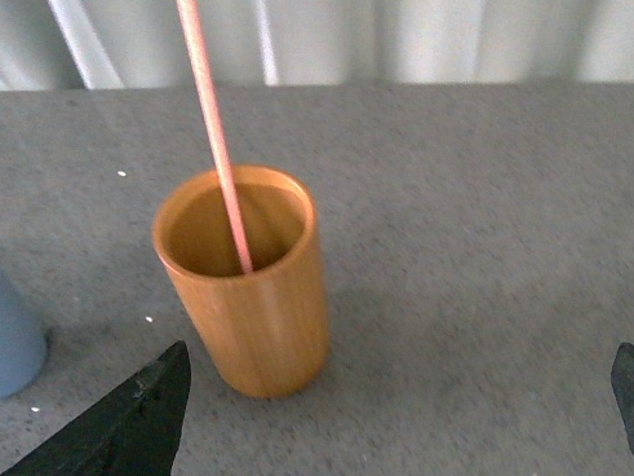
Estimate the camera's range to the point at (112, 105).

55.7 cm.

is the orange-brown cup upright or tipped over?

The orange-brown cup is standing upright.

I'd like to know how much farther the point at (550, 219) is than the point at (604, 404) from where the camera is.

9.7 cm.

How much depth separates the point at (227, 185) from the point at (199, 162)?

21.1 cm.

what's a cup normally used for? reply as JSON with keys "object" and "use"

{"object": "cup", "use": "holding drinks"}

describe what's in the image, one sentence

An orange-brown cup with a thin pink stick in its opening sits on a speckled dark grey surface, with part of a blue object at the left edge and dark gripper fingers at the lower left and right.

Need depth of the chopstick at (212, 119) from the camera.

26.8 cm.

